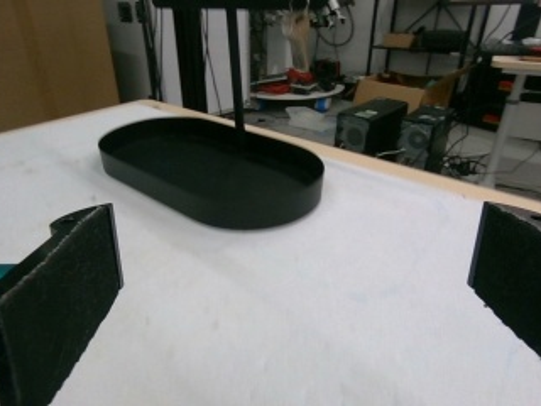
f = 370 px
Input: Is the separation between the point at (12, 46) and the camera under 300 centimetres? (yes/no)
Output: yes
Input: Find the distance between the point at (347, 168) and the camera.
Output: 44.2 centimetres
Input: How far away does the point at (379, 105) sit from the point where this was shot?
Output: 181.6 centimetres
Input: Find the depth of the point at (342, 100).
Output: 314.4 centimetres
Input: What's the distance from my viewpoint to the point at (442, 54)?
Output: 279.5 centimetres
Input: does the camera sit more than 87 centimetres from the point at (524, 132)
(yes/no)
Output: yes
